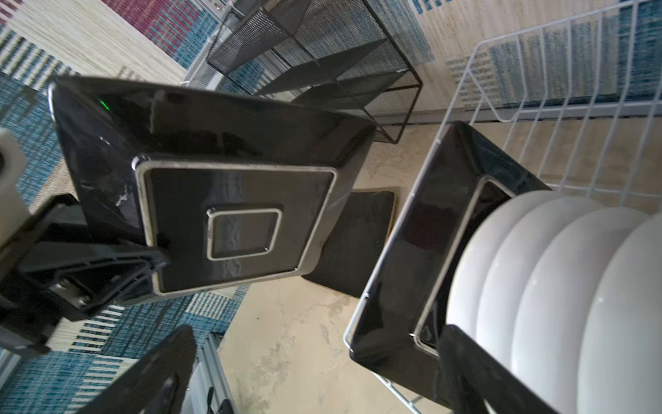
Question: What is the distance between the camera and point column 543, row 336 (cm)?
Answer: 16.7cm

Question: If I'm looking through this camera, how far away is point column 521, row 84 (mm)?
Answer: 409mm

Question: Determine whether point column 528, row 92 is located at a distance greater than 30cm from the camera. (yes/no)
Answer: Yes

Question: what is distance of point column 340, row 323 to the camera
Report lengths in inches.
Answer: 19.3in

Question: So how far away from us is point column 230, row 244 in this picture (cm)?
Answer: 23.1cm

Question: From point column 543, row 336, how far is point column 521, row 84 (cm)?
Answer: 39.0cm

